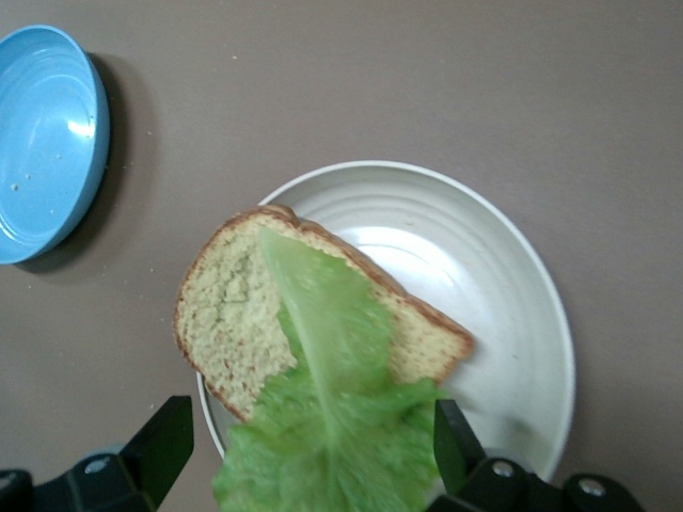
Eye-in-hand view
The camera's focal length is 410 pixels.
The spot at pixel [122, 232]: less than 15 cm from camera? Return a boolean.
false

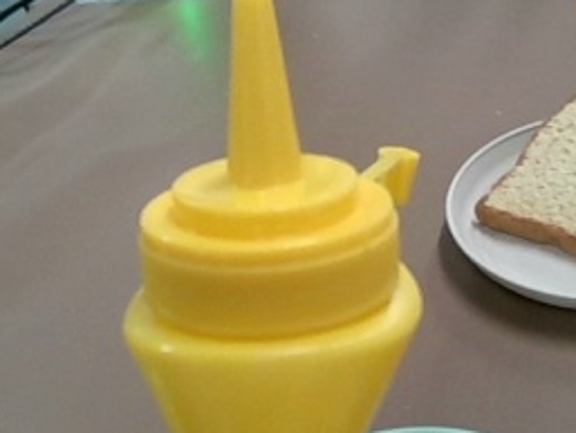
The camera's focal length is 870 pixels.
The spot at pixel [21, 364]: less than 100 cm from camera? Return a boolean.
true

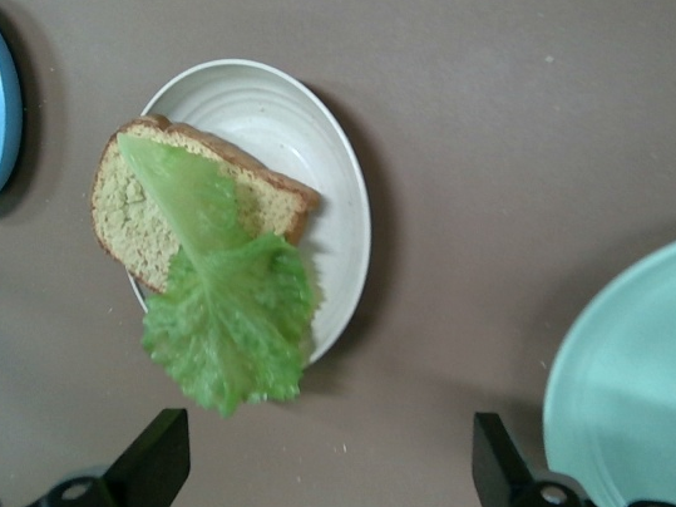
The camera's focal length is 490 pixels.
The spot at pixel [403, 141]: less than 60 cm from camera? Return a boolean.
true

